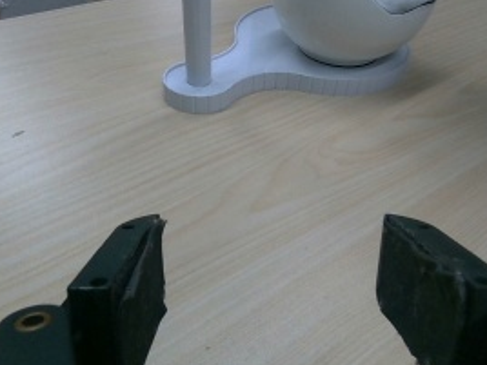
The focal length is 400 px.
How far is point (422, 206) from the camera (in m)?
0.254
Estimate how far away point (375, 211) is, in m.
0.248
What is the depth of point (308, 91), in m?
0.335
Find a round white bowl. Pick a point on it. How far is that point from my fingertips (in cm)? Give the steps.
Where the fingertips would meet: pixel (273, 240), depth ~ 11.4 cm
Round white bowl: pixel (347, 29), depth ~ 29.4 cm
Ahead = object depth - fingertip depth = 29.4 - 11.4 = 18.0 cm
Right of the fingertips ~ 7.1 cm
Down from the fingertips ~ -14.6 cm
Total distance = sqrt(ahead**2 + right**2 + down**2) = sqrt(18.0**2 + 7.1**2 + (-14.6)**2) = 24.2 cm
